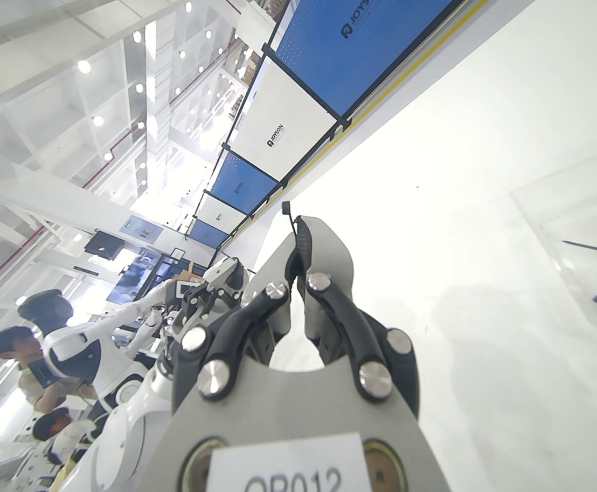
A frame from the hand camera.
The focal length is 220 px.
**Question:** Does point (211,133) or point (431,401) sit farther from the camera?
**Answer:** point (211,133)

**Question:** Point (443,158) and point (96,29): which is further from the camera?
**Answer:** point (96,29)

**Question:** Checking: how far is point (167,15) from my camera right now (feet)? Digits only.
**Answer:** 17

